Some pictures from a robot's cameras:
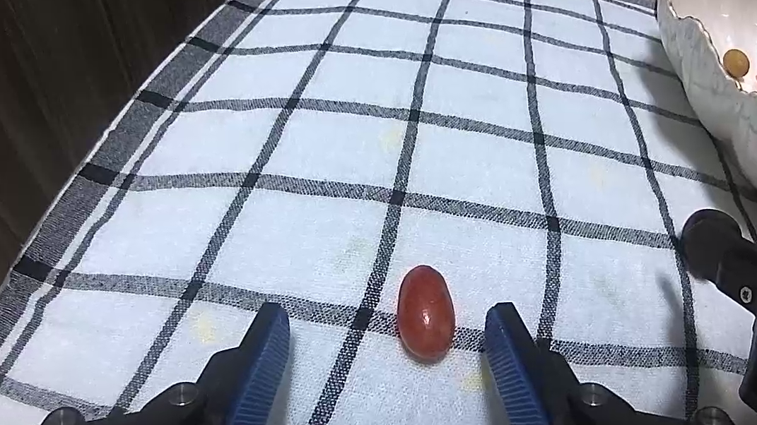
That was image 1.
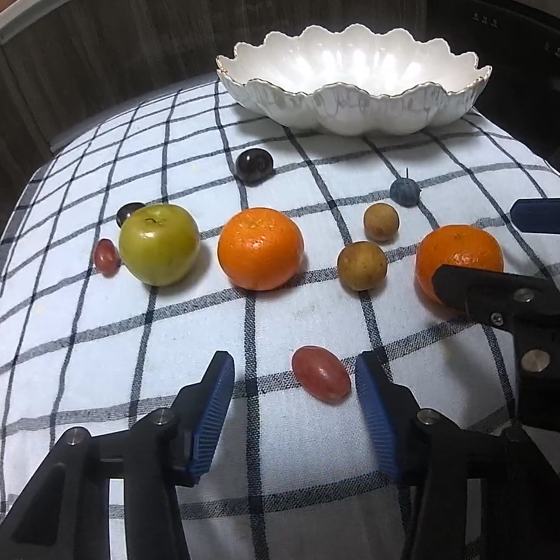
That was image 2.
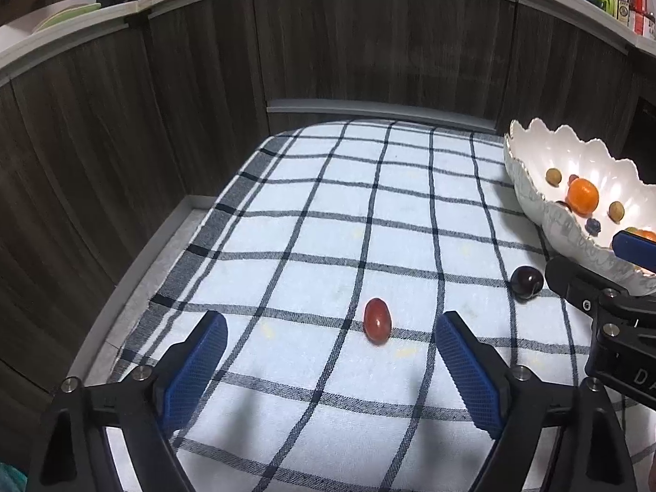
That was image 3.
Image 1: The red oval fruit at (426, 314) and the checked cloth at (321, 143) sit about 9.7 cm from each other.
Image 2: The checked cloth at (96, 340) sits 15.8 cm from the camera.
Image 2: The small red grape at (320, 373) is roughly 2.0 cm across.
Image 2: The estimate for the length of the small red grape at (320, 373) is 3.0 cm.
